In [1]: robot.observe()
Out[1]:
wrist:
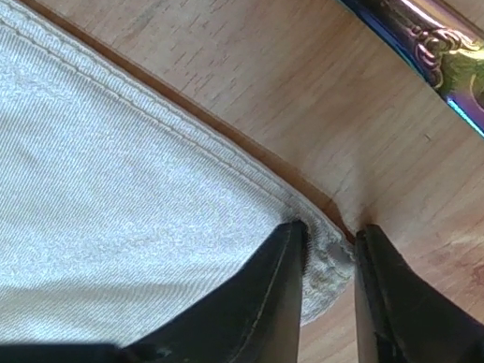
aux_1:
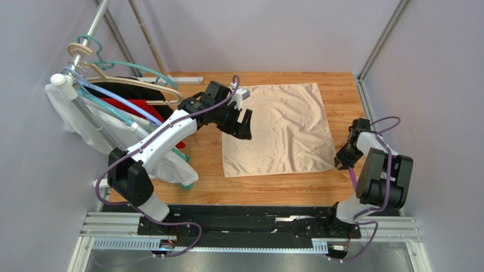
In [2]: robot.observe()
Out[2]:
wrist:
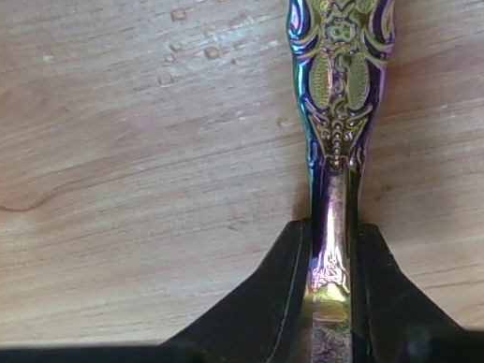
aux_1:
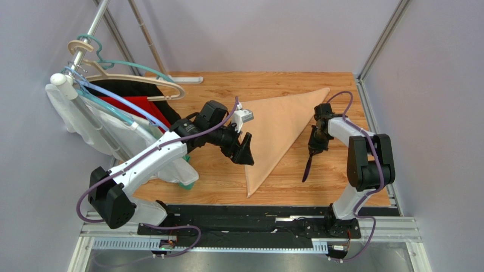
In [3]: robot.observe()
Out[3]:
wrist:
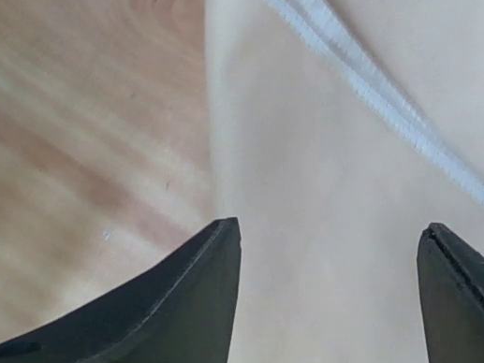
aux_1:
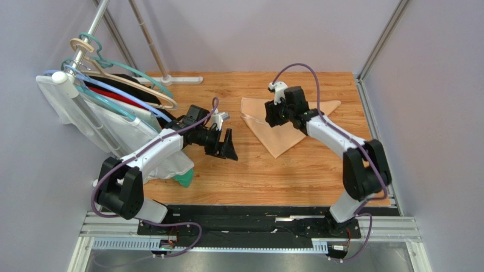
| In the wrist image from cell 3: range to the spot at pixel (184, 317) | 9.9 centimeters |
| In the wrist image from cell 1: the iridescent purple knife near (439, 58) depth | 11.1 centimeters |
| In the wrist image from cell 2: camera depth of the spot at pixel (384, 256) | 11.4 centimeters |
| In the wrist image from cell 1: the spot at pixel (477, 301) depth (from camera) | 16.0 centimeters |
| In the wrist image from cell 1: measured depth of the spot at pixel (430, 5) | 10.6 centimeters |
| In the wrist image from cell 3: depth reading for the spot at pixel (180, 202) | 27.9 centimeters |
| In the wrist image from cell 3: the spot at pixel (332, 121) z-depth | 26.4 centimeters |
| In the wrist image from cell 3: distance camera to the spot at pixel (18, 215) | 29.7 centimeters |
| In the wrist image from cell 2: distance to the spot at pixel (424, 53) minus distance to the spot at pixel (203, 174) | -3.1 centimeters |
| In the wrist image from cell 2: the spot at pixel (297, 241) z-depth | 12.7 centimeters |
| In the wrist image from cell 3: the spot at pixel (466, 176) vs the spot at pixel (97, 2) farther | the spot at pixel (97, 2) |
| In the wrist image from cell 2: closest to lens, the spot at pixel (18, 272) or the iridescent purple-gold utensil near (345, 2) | the iridescent purple-gold utensil near (345, 2) |
